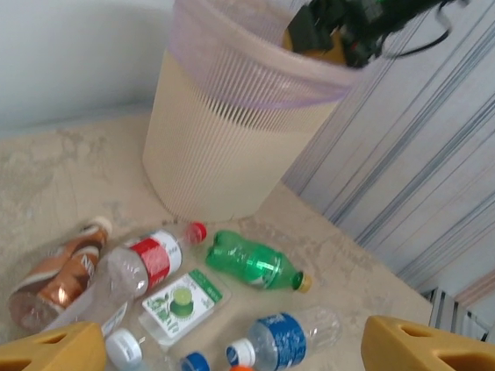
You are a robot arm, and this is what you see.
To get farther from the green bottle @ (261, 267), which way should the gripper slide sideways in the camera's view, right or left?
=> left
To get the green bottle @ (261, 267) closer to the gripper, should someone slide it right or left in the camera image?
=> left
